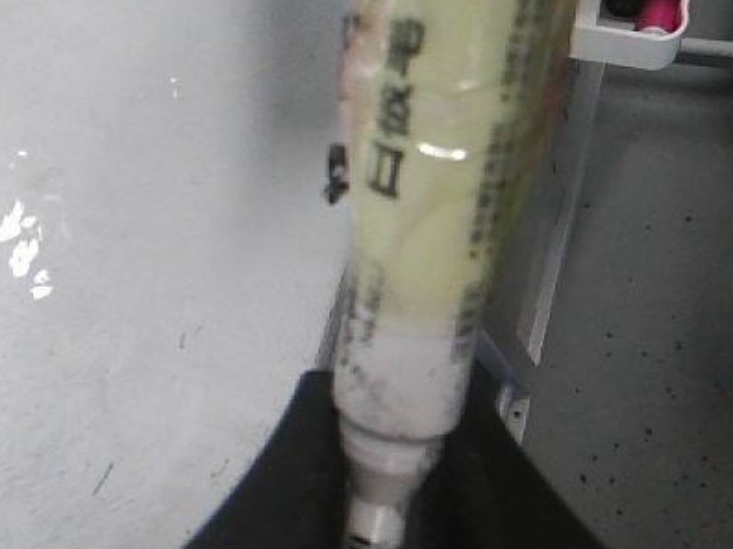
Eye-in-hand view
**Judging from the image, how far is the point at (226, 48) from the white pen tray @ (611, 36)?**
9.1 in

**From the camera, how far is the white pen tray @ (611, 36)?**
14.6 in

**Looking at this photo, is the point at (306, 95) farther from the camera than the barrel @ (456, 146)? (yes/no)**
yes

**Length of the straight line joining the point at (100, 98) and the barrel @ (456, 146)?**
4.4 in

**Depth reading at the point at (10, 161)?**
6.5 in

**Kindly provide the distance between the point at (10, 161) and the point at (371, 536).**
4.0 in

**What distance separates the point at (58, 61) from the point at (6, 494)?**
3.0 in

